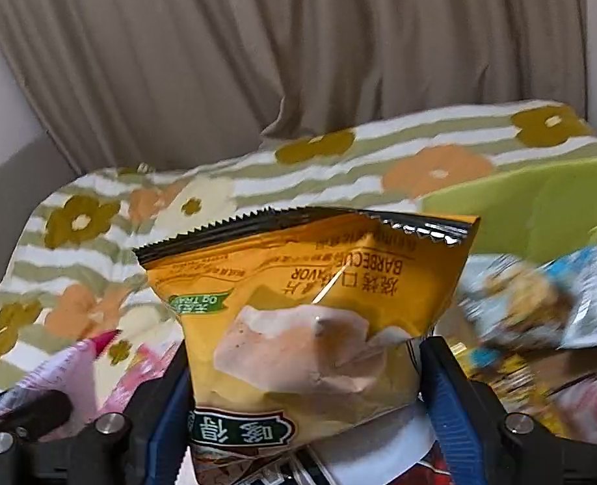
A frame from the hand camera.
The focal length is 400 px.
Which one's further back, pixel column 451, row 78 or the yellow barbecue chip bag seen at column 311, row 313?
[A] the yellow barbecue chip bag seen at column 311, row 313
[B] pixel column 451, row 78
B
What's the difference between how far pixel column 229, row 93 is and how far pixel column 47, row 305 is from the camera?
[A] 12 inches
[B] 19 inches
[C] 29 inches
B
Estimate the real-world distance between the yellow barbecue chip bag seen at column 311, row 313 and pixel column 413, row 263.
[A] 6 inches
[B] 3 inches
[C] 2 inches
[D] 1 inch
D
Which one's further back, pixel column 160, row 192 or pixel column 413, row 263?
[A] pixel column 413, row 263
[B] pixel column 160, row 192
B
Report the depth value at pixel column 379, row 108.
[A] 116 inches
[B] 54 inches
B
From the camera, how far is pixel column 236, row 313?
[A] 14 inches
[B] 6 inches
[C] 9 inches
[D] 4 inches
D
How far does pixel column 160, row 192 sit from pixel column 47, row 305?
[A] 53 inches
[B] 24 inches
B
